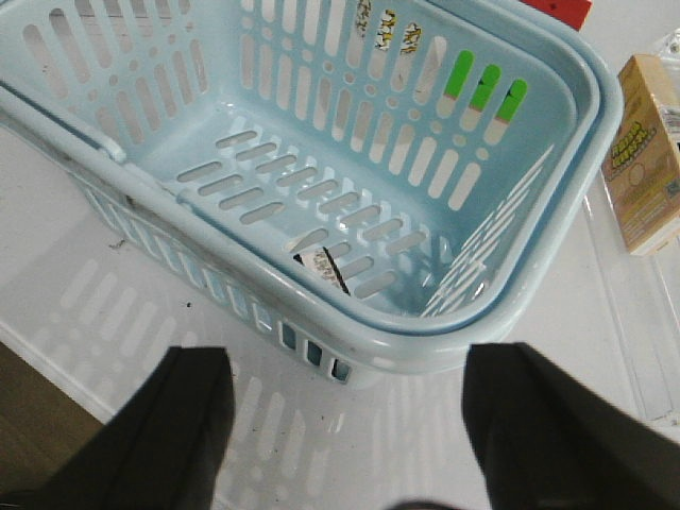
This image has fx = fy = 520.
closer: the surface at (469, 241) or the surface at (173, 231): surface at (173, 231)
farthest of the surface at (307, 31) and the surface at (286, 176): surface at (286, 176)
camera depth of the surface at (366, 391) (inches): 15
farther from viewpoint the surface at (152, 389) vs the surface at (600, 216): surface at (600, 216)
